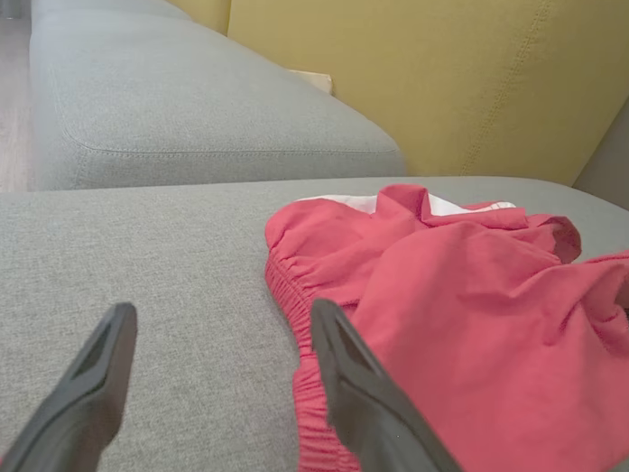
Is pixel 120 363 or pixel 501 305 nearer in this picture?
pixel 120 363

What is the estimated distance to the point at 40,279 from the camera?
222 mm

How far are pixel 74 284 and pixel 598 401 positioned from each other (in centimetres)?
26.9

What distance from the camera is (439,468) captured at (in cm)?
6.6

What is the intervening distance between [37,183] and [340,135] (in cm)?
46.6

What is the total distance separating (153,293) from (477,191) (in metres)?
0.418

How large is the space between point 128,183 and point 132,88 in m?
0.197

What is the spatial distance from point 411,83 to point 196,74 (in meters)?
0.372

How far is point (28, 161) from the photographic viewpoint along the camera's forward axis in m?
1.100

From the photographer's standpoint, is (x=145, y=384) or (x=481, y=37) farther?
(x=481, y=37)

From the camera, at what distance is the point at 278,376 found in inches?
8.23

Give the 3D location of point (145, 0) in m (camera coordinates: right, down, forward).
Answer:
(-0.630, -0.892, 1.635)

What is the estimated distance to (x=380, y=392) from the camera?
0.261 ft

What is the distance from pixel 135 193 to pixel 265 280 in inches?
6.59

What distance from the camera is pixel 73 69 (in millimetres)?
713

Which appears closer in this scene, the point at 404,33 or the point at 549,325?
the point at 549,325

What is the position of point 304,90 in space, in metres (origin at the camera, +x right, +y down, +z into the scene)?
(-0.022, -0.266, 0.849)

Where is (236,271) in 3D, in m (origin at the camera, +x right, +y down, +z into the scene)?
(-0.048, 0.022, 0.274)

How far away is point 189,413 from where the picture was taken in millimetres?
178

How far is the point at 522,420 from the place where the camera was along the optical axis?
209 millimetres

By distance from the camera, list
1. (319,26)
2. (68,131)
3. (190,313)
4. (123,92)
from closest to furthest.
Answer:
(190,313) < (68,131) < (123,92) < (319,26)

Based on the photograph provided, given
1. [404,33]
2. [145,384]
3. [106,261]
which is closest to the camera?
[145,384]

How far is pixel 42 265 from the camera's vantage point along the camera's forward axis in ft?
0.767
